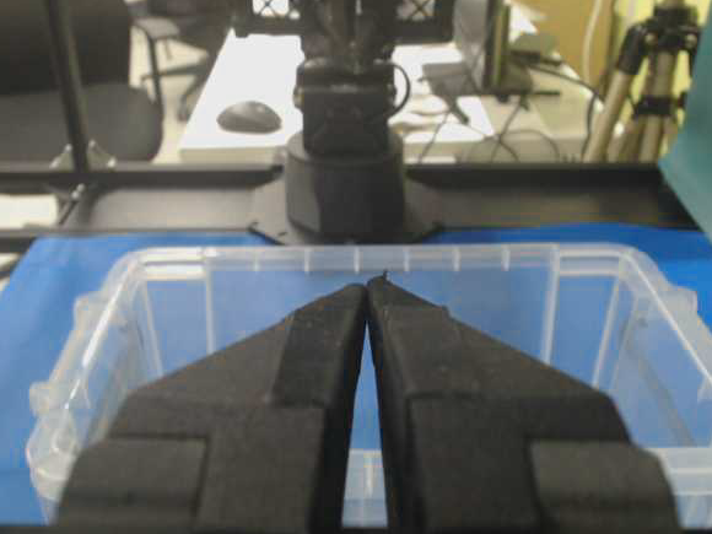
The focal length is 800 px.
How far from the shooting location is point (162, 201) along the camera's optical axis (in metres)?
0.76

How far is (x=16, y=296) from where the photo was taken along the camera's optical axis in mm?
606

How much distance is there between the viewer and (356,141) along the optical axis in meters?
0.61

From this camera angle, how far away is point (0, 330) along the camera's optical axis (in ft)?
1.86

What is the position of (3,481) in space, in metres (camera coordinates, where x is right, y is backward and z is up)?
(-0.198, -0.441, -0.121)

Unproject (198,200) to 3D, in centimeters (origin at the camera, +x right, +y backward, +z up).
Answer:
(-15.2, -76.8, 6.4)

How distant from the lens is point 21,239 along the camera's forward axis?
0.68 meters

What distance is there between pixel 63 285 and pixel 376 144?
0.27 meters

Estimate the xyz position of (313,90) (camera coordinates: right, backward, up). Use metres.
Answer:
(-0.031, -0.580, 0.128)

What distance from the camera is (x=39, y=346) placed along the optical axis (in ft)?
1.81

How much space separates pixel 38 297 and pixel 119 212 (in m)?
0.15

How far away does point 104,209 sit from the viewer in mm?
743

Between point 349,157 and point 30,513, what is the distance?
336 mm

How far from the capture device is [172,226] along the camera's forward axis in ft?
2.36

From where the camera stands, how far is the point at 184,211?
2.447ft
